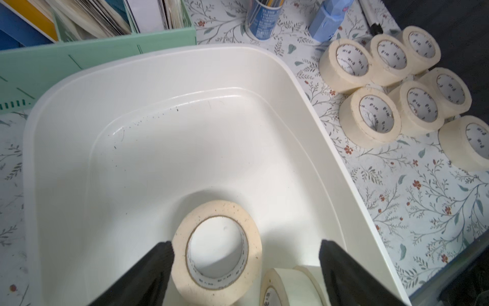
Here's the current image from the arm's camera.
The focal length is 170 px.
<question>If the on-edge roll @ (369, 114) swapped spots with whatever lies at the centre of the frame, would the centre item head left or right?
a: right b: left</question>
<answer>a</answer>
<question>If you counted objects on each side of the photo's vertical midline, which side's count, left or right, would include the on-edge roll?
a: right b: left</question>
<answer>a</answer>
